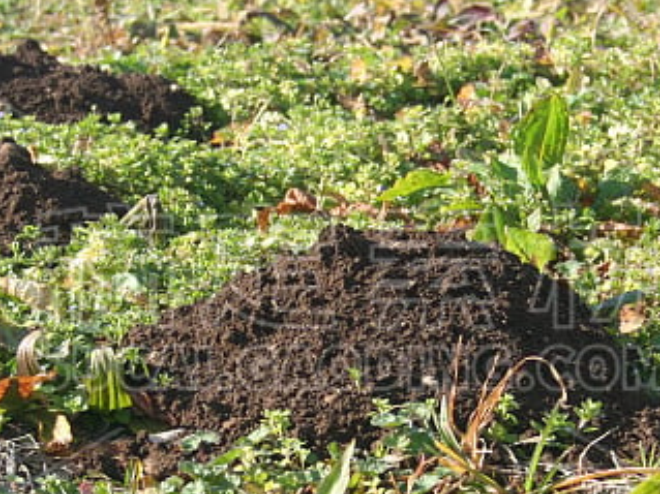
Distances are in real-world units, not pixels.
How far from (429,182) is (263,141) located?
3.17 ft

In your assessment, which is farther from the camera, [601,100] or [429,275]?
[601,100]

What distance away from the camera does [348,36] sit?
6.90 m

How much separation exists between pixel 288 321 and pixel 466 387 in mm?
535

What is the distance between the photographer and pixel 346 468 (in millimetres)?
3232

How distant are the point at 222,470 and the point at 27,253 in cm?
143

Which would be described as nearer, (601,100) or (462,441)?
(462,441)

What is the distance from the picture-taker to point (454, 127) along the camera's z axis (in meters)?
5.75

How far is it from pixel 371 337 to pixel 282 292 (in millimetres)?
313

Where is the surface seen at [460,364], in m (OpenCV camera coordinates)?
(0.33, 0.30, 3.84)

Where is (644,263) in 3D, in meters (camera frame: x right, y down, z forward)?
(0.97, 0.05, 4.73)

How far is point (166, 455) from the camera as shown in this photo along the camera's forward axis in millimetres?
3670

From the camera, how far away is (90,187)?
16.8 feet

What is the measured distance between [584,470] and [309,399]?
69 cm

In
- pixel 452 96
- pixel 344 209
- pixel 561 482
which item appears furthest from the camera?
pixel 452 96

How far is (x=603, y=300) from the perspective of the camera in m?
4.47

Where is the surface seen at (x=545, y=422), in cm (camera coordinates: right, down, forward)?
(52, 43, 371)

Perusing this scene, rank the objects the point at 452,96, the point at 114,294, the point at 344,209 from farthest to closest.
the point at 452,96, the point at 344,209, the point at 114,294

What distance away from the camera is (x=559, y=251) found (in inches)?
192

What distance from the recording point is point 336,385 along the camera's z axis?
150 inches

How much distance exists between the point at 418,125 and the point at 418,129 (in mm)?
23

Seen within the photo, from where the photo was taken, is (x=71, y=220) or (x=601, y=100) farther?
(x=601, y=100)

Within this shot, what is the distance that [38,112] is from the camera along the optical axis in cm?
584
